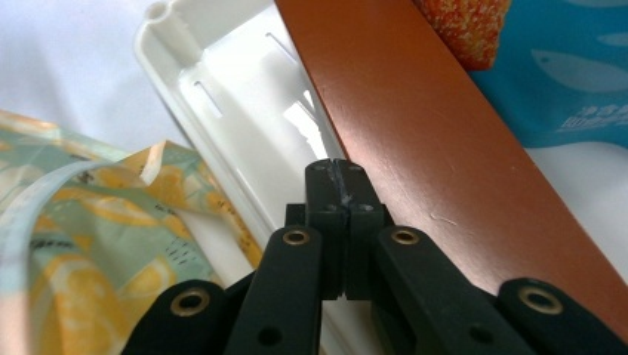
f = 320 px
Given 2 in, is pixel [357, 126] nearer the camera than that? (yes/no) no
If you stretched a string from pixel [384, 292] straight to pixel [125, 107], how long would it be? 8.2 in
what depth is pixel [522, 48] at 4.2 in
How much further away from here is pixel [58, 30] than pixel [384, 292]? 7.3 in
